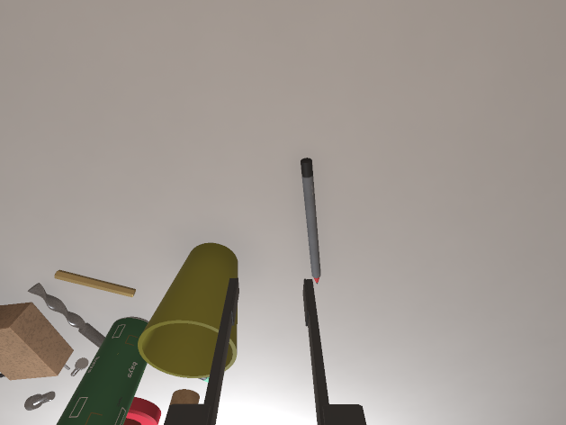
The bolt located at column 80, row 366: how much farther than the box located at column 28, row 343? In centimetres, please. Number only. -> 5.8
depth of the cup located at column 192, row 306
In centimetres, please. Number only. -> 20.8
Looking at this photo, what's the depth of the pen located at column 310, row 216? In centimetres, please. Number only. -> 25.8
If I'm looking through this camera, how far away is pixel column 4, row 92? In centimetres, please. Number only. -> 21.0
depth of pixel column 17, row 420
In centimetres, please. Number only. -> 47.0
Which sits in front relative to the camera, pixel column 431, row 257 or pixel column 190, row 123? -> pixel column 190, row 123
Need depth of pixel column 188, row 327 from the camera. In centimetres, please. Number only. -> 26.1
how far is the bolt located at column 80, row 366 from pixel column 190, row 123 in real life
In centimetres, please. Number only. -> 35.7
